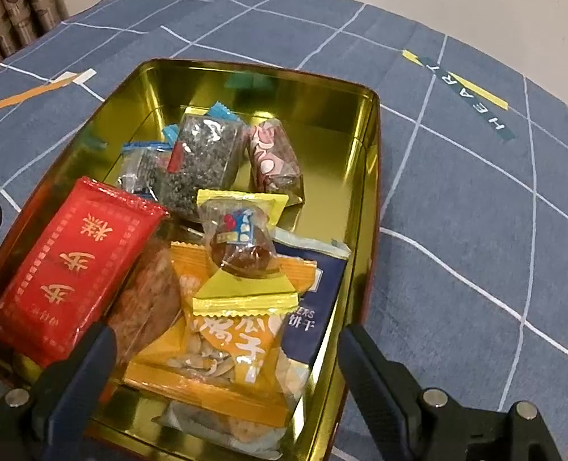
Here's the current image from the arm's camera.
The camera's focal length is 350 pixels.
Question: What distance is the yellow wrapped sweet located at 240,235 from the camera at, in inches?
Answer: 5.4 inches.

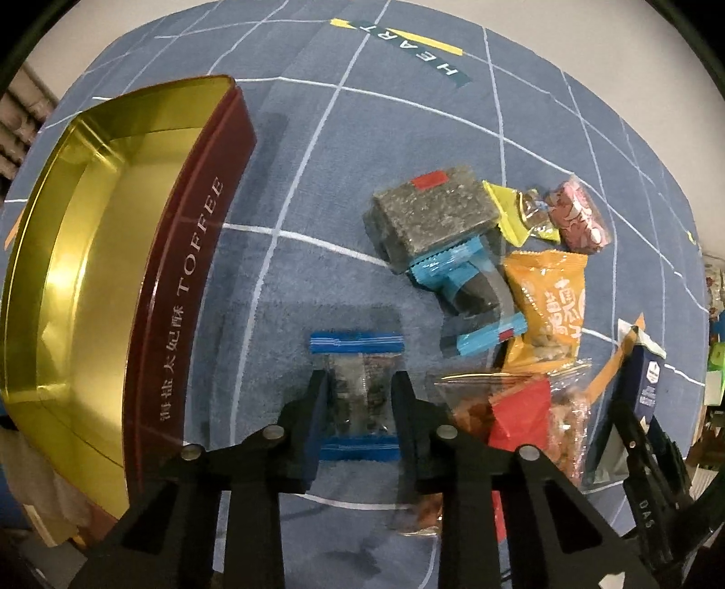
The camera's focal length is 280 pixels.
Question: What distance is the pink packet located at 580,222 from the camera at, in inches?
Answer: 5.1 inches.

